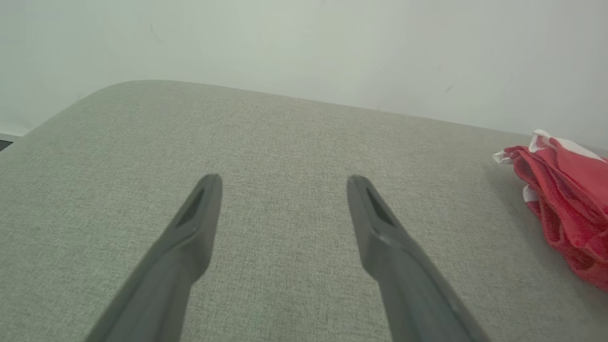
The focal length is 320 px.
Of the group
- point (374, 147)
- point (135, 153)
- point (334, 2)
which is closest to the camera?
point (135, 153)

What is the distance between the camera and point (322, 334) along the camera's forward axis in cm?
18.2

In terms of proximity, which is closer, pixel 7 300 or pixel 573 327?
pixel 7 300

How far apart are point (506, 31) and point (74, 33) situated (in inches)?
32.39

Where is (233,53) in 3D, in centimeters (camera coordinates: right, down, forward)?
(-13.8, -23.1, 60.2)

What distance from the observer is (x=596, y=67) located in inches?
23.87

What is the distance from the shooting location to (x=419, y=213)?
10.58 inches

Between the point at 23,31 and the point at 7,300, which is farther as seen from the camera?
the point at 23,31

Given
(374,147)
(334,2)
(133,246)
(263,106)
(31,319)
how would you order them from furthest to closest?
(334,2), (263,106), (374,147), (133,246), (31,319)

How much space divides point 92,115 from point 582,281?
0.491 meters

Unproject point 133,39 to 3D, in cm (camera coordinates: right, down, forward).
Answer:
(-33.9, -26.5, 59.0)

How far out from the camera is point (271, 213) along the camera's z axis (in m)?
0.246

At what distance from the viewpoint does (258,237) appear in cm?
22.7

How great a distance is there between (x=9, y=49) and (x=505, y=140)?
94.8cm

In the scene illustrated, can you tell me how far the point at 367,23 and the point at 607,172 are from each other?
0.423 meters

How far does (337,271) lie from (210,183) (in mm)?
143

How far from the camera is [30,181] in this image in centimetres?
24.5

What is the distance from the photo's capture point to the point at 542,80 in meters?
0.621

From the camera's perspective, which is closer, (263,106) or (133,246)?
(133,246)

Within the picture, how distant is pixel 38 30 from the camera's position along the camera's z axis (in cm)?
58.3

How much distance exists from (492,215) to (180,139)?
0.300 metres

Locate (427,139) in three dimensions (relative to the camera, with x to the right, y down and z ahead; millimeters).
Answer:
(147, -38, 390)

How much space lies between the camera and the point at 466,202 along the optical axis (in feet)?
0.953
